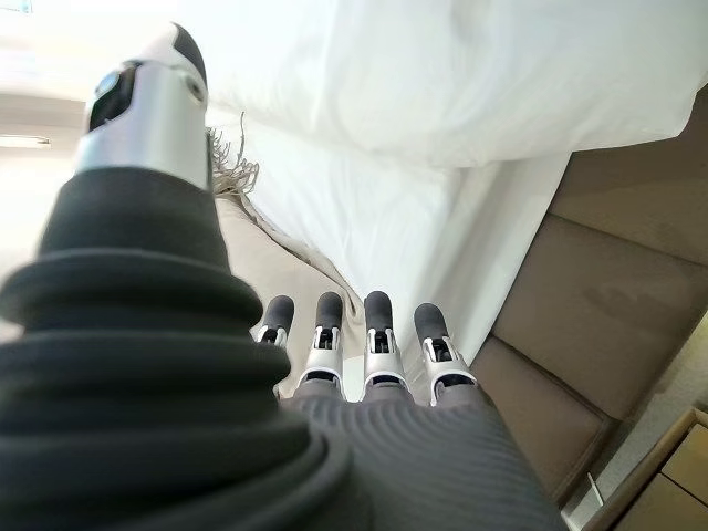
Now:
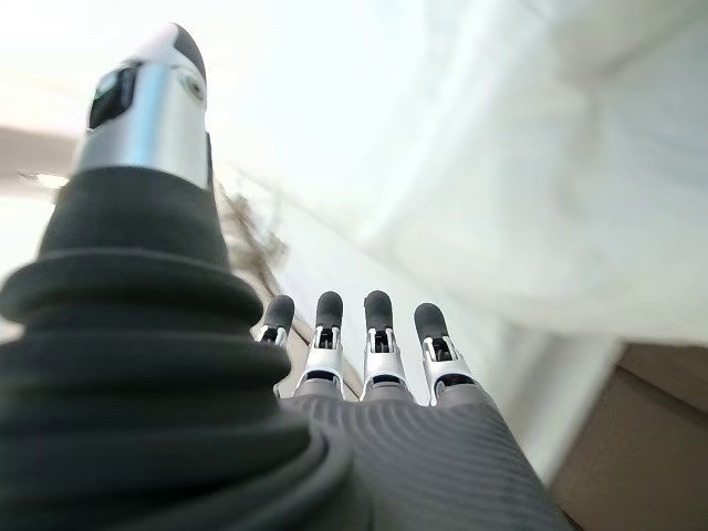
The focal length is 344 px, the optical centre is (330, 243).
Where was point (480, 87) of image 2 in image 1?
out of view
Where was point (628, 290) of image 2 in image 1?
[535, 110]
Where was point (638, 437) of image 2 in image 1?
[571, 273]
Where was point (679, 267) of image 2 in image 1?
[575, 76]
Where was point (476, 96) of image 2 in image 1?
out of view
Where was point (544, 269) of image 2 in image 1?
[465, 104]
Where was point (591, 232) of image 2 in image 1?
[501, 57]
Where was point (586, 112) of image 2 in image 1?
out of view
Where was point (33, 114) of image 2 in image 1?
out of view
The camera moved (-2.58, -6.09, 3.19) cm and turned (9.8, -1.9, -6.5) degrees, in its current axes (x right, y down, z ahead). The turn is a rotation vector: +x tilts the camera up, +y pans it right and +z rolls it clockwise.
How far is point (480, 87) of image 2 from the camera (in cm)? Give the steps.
Match in image 1: out of view, so can't triangulate
Estimated depth ≈ 22.3 cm
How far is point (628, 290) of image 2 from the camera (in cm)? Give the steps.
Match in image 1: (535, 110)
Lens distortion: too large to triangulate
Estimated depth ≈ 21.7 cm
